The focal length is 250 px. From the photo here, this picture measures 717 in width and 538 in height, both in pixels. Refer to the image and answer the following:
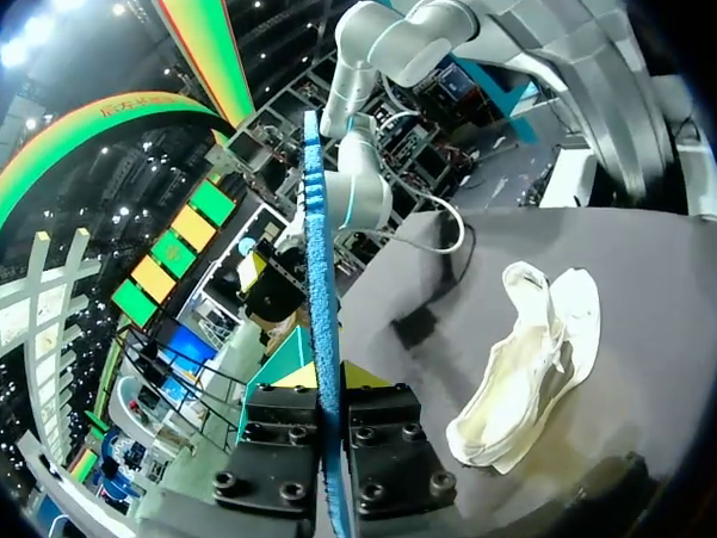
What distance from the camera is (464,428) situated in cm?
21.1

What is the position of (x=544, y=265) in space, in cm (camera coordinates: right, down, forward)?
(33.8, -0.7, 36.7)

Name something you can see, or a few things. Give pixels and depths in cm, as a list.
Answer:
- shoe (531, 358): 22.7 cm
- insole (319, 272): 8.2 cm

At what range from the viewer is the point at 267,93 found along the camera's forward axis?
176.94 inches

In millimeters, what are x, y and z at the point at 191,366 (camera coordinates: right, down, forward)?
(-3865, 2299, 4635)

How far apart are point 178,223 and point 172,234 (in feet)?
1.03

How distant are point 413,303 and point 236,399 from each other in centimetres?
369.3

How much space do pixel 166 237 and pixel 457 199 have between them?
6365 millimetres

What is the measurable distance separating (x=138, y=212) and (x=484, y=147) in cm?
719.8

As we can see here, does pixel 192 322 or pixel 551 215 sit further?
pixel 192 322

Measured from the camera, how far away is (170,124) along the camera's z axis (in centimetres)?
326.9

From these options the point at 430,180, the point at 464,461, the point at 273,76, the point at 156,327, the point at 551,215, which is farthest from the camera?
the point at 156,327

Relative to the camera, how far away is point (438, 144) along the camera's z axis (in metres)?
2.63

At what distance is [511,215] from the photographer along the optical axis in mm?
528

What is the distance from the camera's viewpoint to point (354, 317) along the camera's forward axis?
0.84 metres

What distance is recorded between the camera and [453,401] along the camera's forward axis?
0.35 metres

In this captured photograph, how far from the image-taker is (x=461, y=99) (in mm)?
3383

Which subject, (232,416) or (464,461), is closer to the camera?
(464,461)
